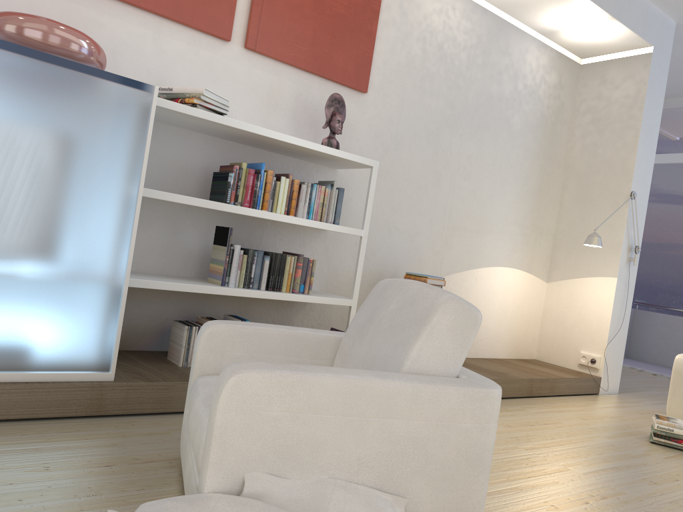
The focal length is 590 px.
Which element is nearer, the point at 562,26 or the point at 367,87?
the point at 367,87

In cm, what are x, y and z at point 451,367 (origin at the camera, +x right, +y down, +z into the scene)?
(36, 36, 192)

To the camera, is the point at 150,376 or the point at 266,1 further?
the point at 266,1

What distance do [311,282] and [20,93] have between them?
1.93 metres

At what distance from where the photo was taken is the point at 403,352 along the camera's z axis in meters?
1.92

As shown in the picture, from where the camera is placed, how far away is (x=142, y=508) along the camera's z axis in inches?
61.7

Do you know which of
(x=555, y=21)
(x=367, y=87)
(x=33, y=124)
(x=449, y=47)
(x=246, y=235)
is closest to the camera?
(x=33, y=124)

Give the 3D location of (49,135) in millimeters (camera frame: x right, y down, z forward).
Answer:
(-1240, -510, 2508)

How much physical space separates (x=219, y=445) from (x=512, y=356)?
466 centimetres

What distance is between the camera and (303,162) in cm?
409

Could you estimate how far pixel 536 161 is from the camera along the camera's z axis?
5.69 m

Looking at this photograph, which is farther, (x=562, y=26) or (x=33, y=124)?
(x=562, y=26)

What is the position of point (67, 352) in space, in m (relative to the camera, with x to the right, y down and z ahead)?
(-1.22, 0.43, 2.64)

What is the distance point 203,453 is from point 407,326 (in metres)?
0.76

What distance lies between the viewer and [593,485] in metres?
2.84

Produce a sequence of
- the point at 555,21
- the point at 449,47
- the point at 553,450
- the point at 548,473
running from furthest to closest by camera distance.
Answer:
the point at 555,21 → the point at 449,47 → the point at 553,450 → the point at 548,473

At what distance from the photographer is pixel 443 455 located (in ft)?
5.82

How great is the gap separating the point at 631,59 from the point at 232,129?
4181mm

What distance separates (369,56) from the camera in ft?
14.1

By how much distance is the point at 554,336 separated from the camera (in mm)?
5851

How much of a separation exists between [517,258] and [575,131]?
1.47 metres

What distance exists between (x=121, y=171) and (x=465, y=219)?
322 cm

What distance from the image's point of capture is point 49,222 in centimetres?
254
